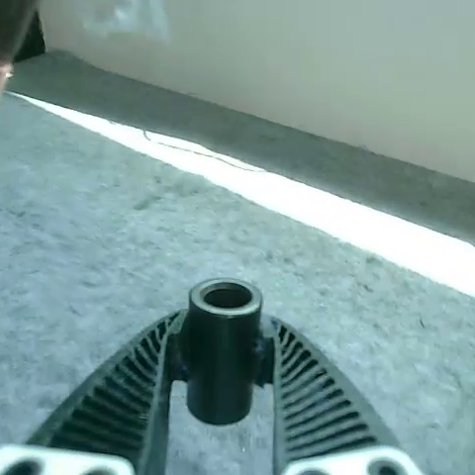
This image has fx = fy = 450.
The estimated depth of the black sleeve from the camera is 108 millimeters.
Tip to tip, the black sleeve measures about 38 millimeters.
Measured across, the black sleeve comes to 21 millimeters.
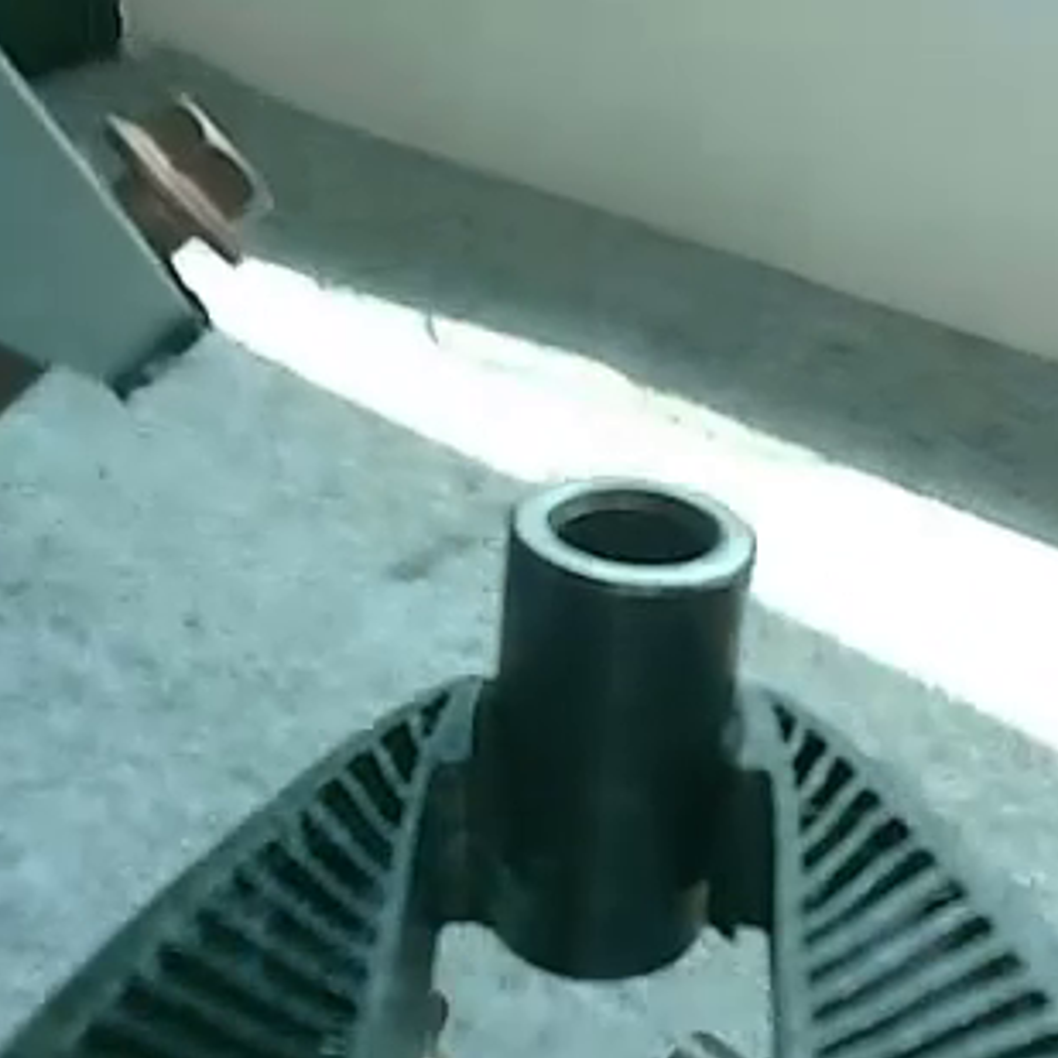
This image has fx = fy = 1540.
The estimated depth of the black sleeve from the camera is 108 millimeters.
